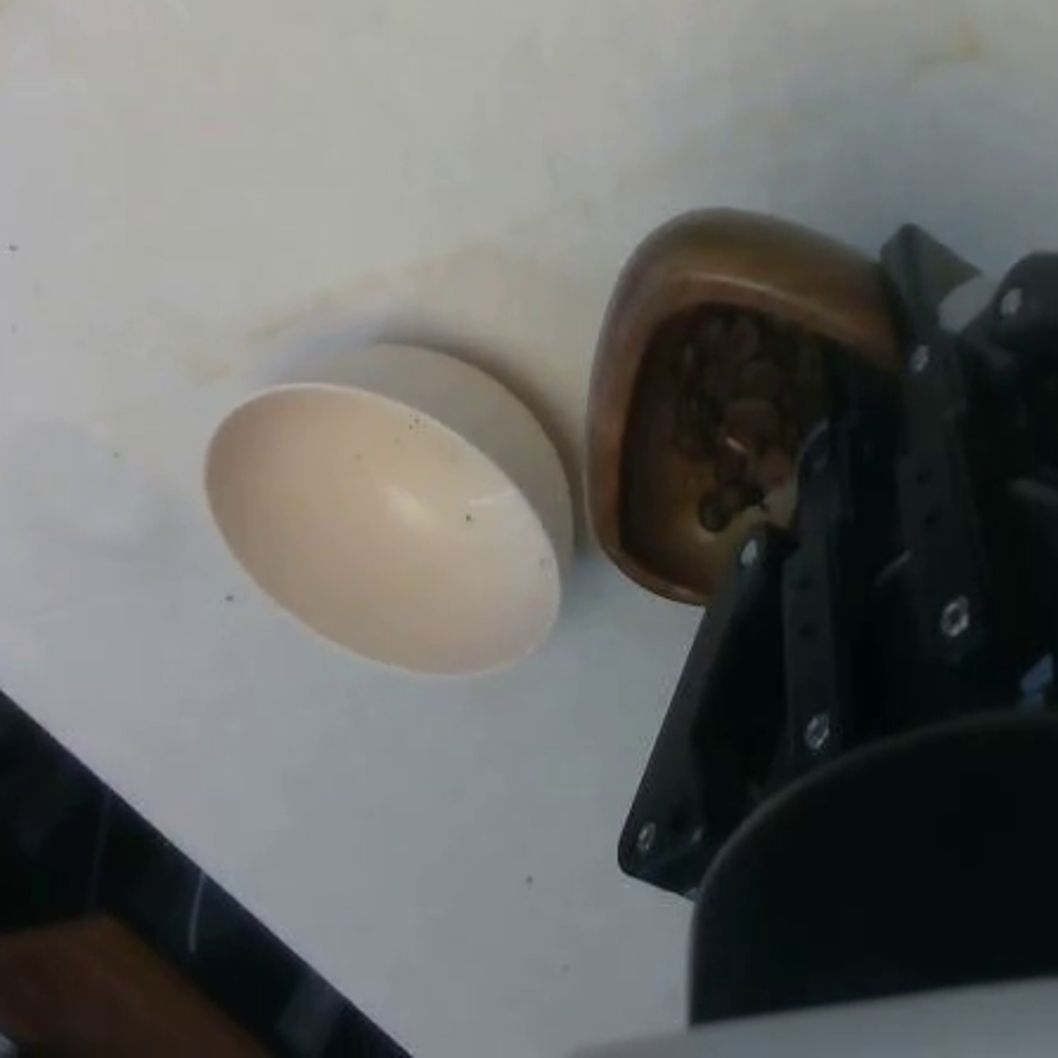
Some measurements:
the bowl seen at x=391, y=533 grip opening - 11.5 centimetres.
